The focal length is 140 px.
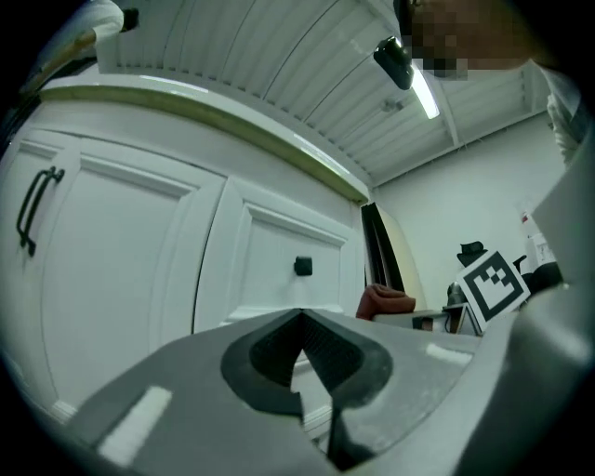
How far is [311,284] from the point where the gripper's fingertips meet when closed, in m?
0.13

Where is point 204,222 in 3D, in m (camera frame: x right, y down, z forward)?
(-0.120, -0.020, 0.162)

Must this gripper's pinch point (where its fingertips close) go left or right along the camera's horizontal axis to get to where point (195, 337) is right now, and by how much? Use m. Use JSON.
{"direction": "left", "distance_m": 0.063}

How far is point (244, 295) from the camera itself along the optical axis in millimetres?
173

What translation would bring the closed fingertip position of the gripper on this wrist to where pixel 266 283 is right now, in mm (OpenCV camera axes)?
(-54, 12, 85)

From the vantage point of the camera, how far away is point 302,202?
0.881 feet

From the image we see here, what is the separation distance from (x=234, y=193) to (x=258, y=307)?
0.543ft

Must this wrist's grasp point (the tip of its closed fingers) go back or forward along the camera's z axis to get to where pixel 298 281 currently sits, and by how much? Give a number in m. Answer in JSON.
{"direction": "forward", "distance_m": 0.117}

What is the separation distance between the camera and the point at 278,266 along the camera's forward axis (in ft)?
0.69

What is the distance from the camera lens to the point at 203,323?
13.2 cm

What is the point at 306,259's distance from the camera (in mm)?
220

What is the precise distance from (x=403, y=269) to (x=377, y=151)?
6.833ft

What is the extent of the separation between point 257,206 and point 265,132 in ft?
0.47

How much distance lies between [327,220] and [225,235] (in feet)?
0.64

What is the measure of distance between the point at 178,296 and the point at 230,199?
0.14 metres

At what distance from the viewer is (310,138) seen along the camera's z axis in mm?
1970

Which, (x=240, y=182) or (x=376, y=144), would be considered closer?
(x=240, y=182)

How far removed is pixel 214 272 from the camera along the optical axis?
6.10 inches

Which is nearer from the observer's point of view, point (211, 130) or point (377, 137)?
point (211, 130)

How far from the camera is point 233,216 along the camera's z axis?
0.18 metres

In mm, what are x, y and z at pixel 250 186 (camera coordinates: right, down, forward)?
(-73, -81, 204)

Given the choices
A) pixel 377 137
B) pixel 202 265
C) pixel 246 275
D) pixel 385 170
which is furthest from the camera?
pixel 385 170

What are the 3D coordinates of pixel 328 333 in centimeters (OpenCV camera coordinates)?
(1.9, 5.8, 7.4)

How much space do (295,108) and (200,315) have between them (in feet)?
8.42

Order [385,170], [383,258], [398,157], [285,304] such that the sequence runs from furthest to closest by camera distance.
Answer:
[385,170]
[398,157]
[383,258]
[285,304]

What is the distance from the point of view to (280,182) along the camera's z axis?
0.815 feet

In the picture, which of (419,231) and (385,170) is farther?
(385,170)
